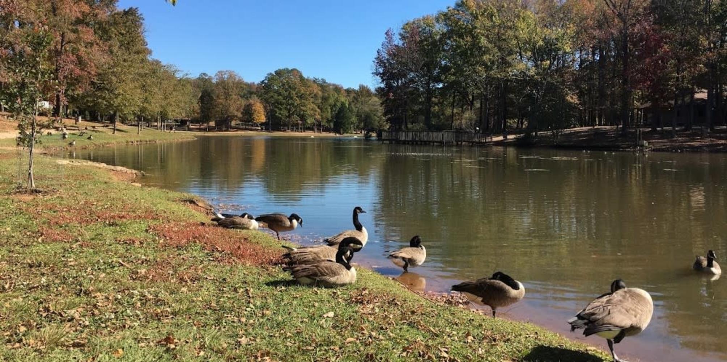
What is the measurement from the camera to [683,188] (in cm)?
2567

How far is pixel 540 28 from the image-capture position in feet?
225

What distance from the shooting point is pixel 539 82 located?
6931 centimetres

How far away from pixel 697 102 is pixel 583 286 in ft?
230

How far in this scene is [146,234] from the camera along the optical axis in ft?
36.8

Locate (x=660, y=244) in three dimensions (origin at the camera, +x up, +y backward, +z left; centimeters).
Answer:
(-177, -1438, -828)

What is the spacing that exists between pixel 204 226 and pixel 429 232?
689cm

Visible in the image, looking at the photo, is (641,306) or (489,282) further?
(489,282)

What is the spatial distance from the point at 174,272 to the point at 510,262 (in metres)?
7.89

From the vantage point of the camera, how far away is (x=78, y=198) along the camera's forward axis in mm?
15164

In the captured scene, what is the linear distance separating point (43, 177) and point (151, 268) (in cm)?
1488

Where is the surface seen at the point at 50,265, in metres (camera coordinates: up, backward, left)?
(-1.32, -8.08, 4.90)

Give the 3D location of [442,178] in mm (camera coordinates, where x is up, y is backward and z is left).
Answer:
(131, -31141, -4755)

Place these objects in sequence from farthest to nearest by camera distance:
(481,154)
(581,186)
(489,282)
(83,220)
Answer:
(481,154) > (581,186) > (83,220) > (489,282)

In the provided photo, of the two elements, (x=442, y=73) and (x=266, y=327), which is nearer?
(x=266, y=327)

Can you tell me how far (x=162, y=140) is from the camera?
76438 mm

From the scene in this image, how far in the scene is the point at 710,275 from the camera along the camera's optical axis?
11.3 metres

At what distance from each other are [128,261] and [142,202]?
7448 millimetres

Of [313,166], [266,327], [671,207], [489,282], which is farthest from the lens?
[313,166]

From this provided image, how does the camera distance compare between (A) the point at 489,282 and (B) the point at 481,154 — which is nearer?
(A) the point at 489,282

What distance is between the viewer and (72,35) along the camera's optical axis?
56.8 meters

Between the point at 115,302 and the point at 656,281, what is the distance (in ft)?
34.6

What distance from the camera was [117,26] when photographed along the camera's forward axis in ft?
245
